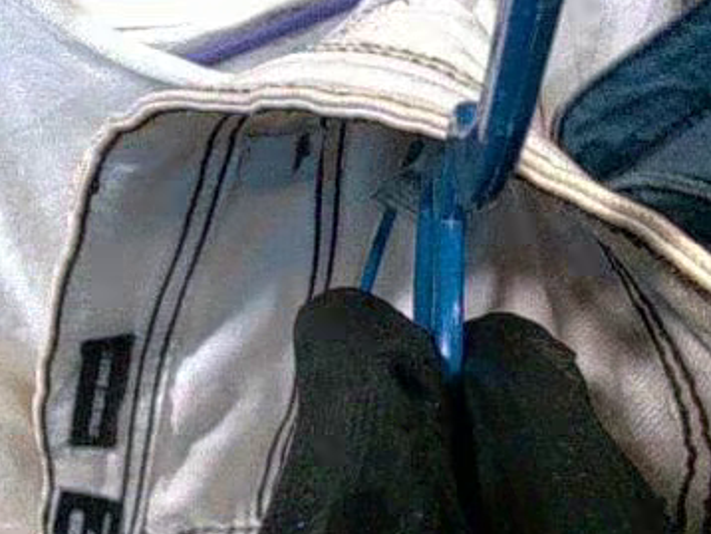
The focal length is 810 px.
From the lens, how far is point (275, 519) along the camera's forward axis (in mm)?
64

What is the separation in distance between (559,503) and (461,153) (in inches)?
1.60

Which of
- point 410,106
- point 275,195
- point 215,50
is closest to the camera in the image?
point 410,106

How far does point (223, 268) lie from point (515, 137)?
0.085 metres

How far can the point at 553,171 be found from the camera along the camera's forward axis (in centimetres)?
9.4

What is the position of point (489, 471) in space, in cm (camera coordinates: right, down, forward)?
(1.2, 1.8, 6.9)

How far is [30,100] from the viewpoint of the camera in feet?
0.948

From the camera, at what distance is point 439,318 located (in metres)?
0.089

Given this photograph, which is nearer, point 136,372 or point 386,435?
point 386,435

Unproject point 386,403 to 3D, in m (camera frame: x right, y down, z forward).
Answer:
(0.003, 0.012, 0.072)

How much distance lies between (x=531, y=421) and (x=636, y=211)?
30mm

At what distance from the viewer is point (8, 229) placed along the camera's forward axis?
1.007 feet

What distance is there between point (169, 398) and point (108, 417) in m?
0.014

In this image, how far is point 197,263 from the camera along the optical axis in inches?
5.89

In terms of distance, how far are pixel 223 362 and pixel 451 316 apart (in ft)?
0.262

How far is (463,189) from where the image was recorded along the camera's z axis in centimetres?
8.8

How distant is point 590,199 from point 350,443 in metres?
0.042

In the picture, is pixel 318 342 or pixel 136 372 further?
pixel 136 372

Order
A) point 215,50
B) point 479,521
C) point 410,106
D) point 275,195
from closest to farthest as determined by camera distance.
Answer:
1. point 479,521
2. point 410,106
3. point 275,195
4. point 215,50

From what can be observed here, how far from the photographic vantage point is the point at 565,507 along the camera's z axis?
6.2cm

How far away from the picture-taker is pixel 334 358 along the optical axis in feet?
0.258

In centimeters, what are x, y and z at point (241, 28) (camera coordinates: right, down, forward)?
(-4.2, -8.7, 29.3)

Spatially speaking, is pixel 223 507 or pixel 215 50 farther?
pixel 215 50
